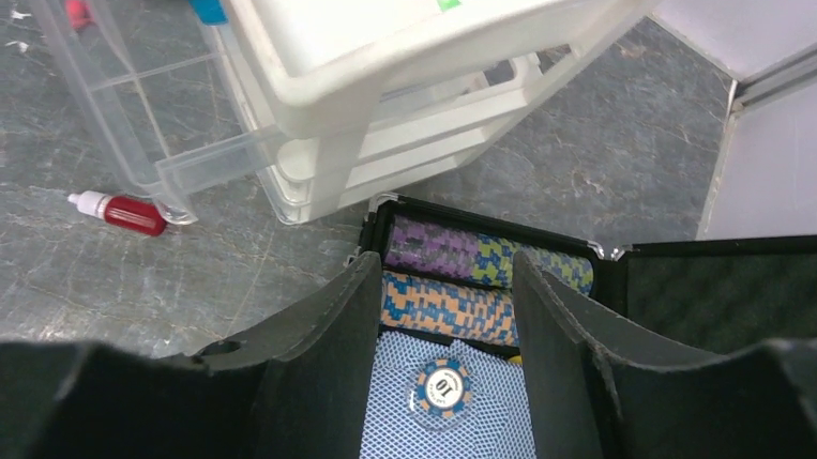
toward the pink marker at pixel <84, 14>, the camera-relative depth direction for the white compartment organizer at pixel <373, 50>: farther
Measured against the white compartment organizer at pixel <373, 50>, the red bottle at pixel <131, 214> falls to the left in the image.
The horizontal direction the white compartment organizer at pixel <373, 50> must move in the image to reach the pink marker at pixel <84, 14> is left.
